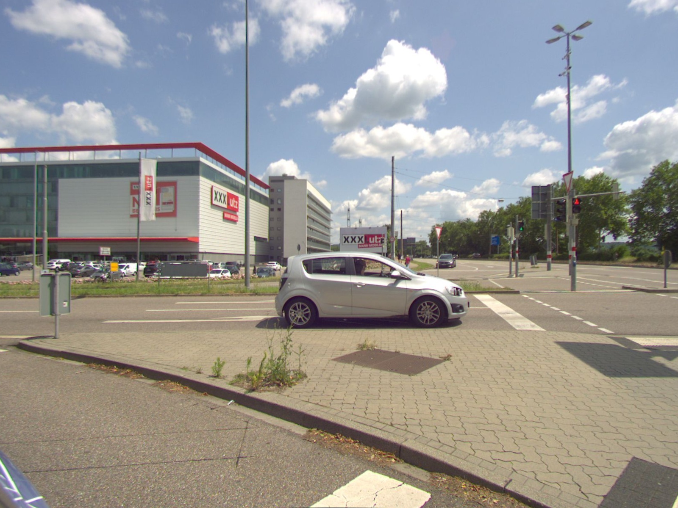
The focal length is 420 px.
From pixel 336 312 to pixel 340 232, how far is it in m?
64.0

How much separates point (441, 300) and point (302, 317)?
2752 millimetres

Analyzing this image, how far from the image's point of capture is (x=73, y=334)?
28.8 ft

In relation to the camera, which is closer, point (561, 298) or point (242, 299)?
point (561, 298)

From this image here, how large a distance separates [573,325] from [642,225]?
69952 mm

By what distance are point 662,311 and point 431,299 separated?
6040 mm

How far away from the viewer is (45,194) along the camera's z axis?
35547 millimetres

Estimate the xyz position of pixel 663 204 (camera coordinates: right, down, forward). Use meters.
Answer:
(50.37, -7.52, 66.08)

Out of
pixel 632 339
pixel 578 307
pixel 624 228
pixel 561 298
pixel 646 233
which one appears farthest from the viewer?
pixel 624 228

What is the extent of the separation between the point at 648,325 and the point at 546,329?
2041mm

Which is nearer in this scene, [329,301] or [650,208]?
[329,301]

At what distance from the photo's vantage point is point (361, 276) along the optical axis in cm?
867

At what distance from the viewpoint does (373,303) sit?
8210 mm

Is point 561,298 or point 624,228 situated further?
point 624,228

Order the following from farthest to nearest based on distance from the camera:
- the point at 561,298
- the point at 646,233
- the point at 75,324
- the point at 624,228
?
the point at 624,228
the point at 646,233
the point at 561,298
the point at 75,324

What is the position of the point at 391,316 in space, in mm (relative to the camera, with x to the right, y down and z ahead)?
(1023, 1190, 8226)

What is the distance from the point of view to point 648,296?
513 inches

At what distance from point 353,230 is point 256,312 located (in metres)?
61.1

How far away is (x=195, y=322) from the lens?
9.80 m

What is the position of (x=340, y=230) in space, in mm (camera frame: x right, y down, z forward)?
(289, -3966, 72124)

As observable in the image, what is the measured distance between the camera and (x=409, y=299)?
8114 millimetres

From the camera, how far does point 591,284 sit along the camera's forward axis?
62.2ft

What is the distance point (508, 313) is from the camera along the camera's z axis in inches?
401
